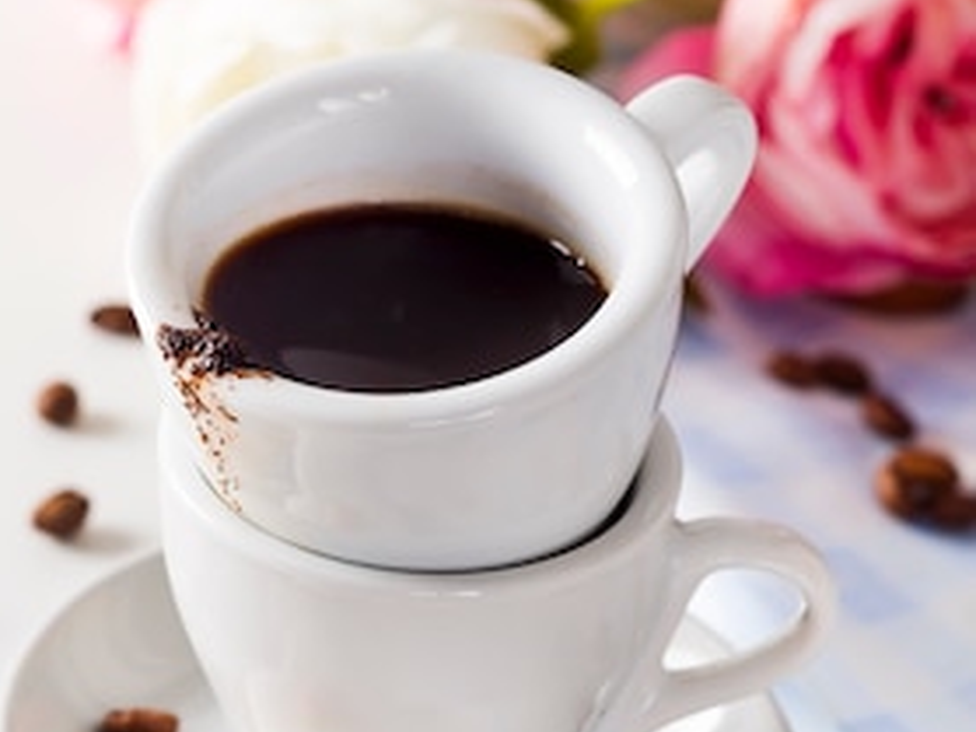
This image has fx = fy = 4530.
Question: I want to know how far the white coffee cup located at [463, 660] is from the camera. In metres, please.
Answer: 0.626

